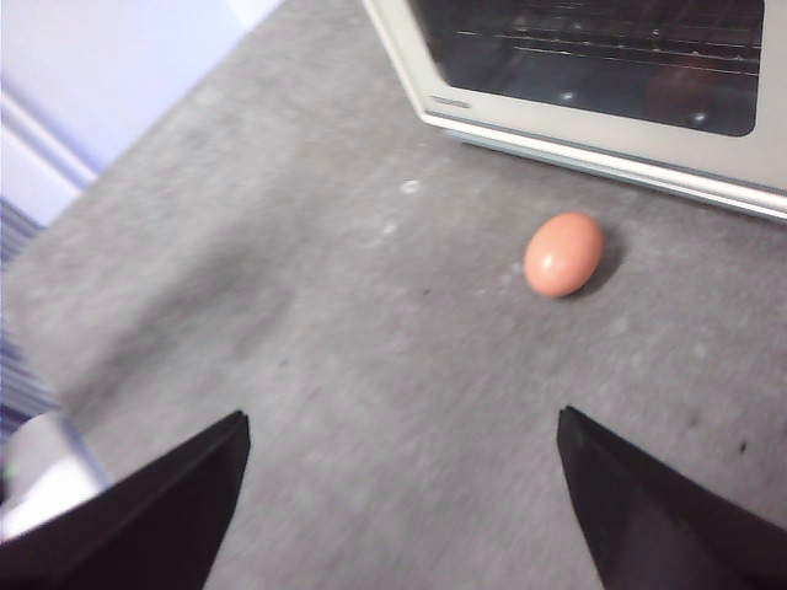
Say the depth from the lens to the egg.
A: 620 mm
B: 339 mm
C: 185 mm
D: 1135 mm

B

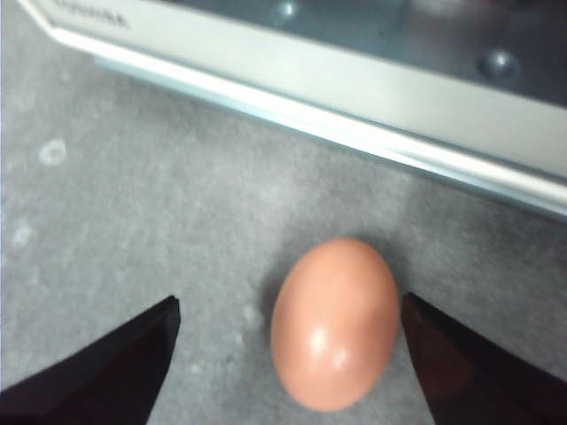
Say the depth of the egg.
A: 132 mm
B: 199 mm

A

